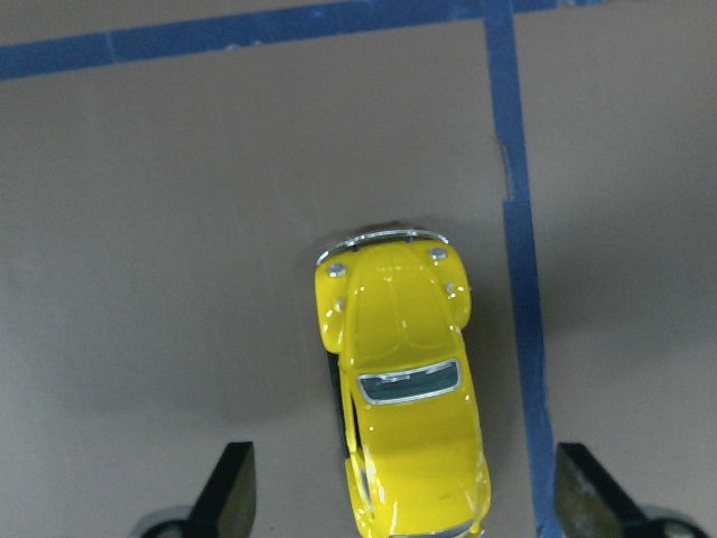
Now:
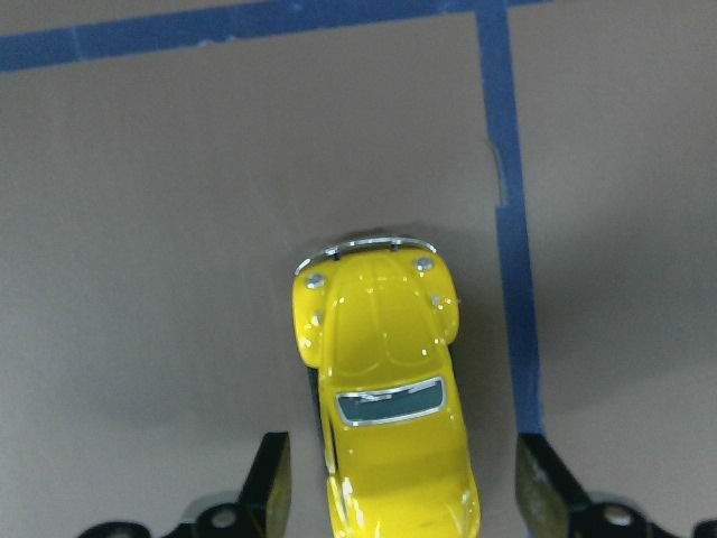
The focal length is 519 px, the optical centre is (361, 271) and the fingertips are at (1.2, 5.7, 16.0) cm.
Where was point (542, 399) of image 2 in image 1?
[547, 383]
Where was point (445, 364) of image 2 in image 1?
[459, 347]
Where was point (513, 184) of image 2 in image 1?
[519, 179]
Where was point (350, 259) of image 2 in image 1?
[368, 250]
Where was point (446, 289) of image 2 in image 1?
[459, 278]
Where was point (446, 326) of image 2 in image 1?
[459, 312]
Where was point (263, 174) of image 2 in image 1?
[286, 170]
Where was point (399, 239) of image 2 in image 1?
[414, 231]
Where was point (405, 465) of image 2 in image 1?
[423, 441]
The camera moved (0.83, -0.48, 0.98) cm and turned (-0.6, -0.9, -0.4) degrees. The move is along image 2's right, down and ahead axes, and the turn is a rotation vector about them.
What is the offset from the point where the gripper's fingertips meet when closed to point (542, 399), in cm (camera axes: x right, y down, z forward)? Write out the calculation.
Same point in image 1: (547, 383)
Lens distortion: small
With the camera's turn undone = (547, 383) rotated by (0.6, 0.9, 0.4) degrees = (555, 379)
Shift in y = 379 − 399 = -20 px
Pixels from centre = 379 − 271 = 108 px
Depth = (focal length × move down − pixels from centre × move ahead) ÷ shift = (519 × (-0.48) − 108 × 0.98) ÷ (-20) = (-249.12 − 105.84) ÷ (-20) = -354.96 ÷ (-20) = 17.7 cm
Right of the camera = (x − centre x) × depth ÷ focal length = (542 − 361) × 17.7 ÷ 519 = 6.2 cm
Down from the camera = (y − centre y) × depth ÷ focal length = (399 − 271) × 17.7 ÷ 519 = 4.4 cm
Offset = (right, down, depth) − fingertips = (6.2, 4.4, 17.7) − (1.2, 5.7, 16.0) = (5.0, -1.3, 1.7) cm
Between the fingers? no
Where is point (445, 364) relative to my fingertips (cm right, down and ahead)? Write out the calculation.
Same point in image 1: (459, 347)
Lens distortion: small
With the camera's turn undone = (459, 347) rotated by (0.6, 0.9, 0.4) degrees = (467, 342)
Shift in x = 467 − 445 = 22 px
Pixels from centre = 467 − 361 = 106 px
Depth = (focal length × move right − pixels from centre × move ahead) ÷ shift = (519 × 0.83 − 106 × 0.98) ÷ 22 = (430.77 − 103.88) ÷ 22 = 326.89 ÷ 22 = 14.9 cm
Right of the camera = (x − centre x) × depth ÷ focal length = (445 − 361) × 14.9 ÷ 519 = 2.4 cm
Down from the camera = (y − centre y) × depth ÷ focal length = (364 − 271) × 14.9 ÷ 519 = 2.7 cm
Offset = (right, down, depth) − fingertips = (2.4, 2.7, 14.9) − (1.2, 5.7, 16.0) = (1.2, -3.0, -1.1) cm
Between the fingers? no
